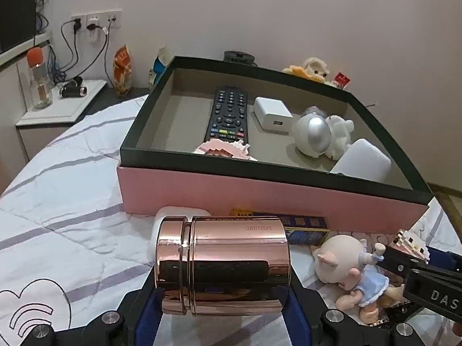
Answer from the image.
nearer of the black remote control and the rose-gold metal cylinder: The rose-gold metal cylinder.
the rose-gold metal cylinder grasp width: 5.5 centimetres.
